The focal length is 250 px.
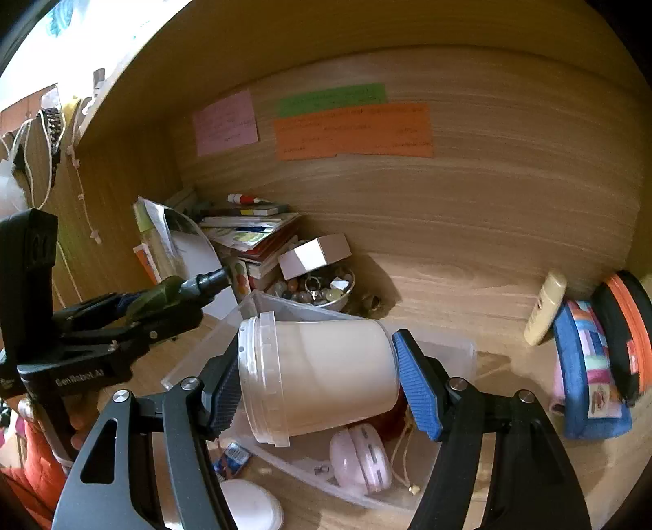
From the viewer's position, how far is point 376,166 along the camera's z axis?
27.8cm

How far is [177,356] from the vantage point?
0.322 meters

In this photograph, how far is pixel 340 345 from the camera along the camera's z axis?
0.341 feet

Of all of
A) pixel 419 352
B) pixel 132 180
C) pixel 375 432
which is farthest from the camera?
pixel 132 180

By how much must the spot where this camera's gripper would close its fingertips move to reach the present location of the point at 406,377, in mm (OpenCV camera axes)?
(34, 7, -35)

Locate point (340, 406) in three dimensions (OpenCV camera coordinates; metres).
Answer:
(0.008, 0.055, 0.093)

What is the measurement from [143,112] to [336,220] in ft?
1.144

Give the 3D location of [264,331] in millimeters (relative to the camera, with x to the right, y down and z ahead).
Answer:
(-23, 24, 99)

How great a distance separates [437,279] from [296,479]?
293 millimetres

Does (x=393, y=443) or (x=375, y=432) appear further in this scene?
(x=393, y=443)

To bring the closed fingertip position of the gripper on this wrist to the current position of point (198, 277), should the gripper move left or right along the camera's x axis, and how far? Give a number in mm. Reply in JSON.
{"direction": "left", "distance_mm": 84}

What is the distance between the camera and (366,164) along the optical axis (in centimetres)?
28.3

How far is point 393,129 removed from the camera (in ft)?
0.800

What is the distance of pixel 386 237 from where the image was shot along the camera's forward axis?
12.69 inches

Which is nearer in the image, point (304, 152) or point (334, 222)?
point (304, 152)

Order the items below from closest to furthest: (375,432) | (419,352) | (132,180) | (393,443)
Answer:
(419,352) → (375,432) → (393,443) → (132,180)

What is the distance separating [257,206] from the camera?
35.1 cm

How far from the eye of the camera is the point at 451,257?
0.958 feet

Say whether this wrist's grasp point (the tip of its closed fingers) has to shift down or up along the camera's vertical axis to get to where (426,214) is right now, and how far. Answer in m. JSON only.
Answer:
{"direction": "up", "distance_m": 0.106}

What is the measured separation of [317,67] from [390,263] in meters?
0.277

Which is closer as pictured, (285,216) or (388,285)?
(285,216)

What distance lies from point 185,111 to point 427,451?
60.3 cm

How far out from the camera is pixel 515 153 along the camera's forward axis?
0.188m

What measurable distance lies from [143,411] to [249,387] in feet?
0.139

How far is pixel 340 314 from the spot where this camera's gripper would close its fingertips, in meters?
0.124

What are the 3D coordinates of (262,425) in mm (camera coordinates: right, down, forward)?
(-24, 61, 85)

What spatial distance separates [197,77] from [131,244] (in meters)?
0.314
